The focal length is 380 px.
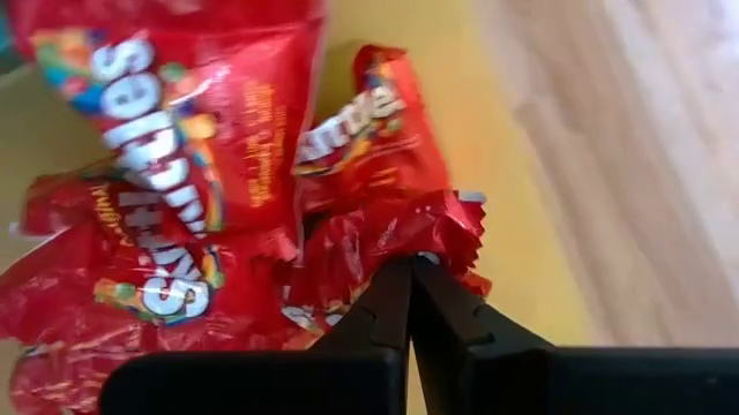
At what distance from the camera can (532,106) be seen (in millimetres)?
150

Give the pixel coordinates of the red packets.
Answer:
(174, 219)

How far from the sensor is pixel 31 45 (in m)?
0.073

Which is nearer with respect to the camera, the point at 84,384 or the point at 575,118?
the point at 84,384

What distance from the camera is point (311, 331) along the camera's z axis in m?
0.119

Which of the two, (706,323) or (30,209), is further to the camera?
(706,323)

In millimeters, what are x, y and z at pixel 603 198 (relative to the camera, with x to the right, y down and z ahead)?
(95, -4, 157)

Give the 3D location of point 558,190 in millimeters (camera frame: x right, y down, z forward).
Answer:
(76, -7, 156)

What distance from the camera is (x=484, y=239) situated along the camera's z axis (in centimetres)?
16.0

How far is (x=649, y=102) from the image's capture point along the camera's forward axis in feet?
0.491

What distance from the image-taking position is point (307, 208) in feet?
0.391

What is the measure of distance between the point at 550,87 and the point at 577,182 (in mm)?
41

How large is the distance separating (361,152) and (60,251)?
94 mm

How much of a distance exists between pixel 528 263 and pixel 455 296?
0.098 metres

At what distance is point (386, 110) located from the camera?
0.379ft

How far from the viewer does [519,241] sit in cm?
16.0

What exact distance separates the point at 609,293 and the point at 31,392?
0.219m

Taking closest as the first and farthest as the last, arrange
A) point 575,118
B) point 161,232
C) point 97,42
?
point 97,42 < point 161,232 < point 575,118
